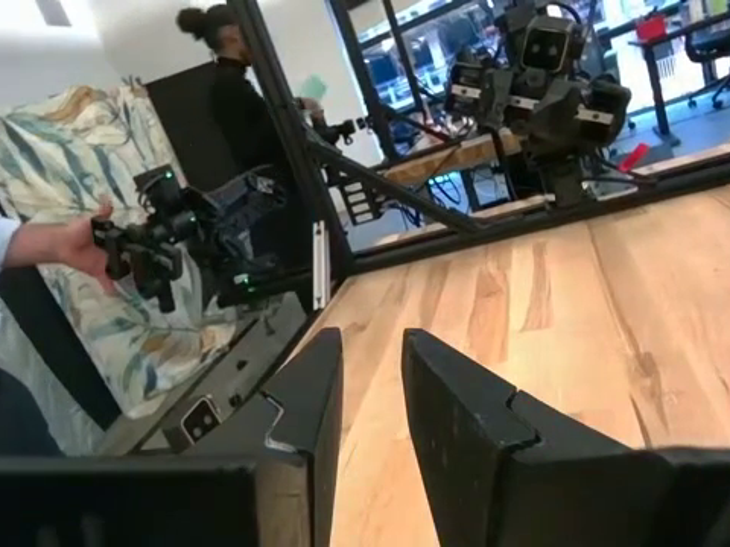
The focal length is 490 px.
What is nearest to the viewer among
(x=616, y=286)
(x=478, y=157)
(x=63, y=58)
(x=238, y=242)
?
(x=616, y=286)

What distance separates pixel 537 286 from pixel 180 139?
323.9 centimetres

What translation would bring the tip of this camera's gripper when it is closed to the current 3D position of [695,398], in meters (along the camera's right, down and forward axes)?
(0.214, 0.065, 0.229)

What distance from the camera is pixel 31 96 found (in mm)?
2666

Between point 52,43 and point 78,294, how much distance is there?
1.577 metres

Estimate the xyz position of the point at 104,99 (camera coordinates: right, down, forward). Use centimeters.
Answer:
(-151.9, -101.4, 277.2)

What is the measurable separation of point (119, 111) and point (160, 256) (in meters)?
2.562

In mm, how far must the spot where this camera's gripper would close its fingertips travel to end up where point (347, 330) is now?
536

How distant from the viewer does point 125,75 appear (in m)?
3.339

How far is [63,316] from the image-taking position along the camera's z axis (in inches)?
98.44

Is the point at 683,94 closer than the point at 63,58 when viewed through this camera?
No

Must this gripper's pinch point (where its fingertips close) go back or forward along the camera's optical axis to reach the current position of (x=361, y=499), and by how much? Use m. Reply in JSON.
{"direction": "forward", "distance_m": 0.247}

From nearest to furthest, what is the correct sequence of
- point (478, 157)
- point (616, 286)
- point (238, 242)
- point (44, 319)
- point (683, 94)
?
1. point (616, 286)
2. point (238, 242)
3. point (478, 157)
4. point (44, 319)
5. point (683, 94)

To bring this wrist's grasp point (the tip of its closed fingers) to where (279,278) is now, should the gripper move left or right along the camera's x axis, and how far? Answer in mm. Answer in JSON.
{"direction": "left", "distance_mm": 166}

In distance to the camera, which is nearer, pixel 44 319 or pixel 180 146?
pixel 44 319

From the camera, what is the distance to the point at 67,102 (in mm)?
2545

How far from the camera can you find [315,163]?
780 mm

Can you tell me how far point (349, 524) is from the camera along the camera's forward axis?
1.108 ft

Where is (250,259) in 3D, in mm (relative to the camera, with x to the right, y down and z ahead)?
(-227, -28, 964)

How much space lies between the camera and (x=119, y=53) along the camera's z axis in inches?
130.06

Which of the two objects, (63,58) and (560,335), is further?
(63,58)

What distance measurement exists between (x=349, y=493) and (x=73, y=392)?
2.607 m

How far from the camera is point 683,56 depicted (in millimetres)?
3871

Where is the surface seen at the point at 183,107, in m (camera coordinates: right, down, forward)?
(-1.227, -1.123, 3.255)

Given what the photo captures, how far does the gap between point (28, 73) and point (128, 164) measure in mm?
744

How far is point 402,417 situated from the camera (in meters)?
0.431

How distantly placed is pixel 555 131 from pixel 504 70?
86 mm
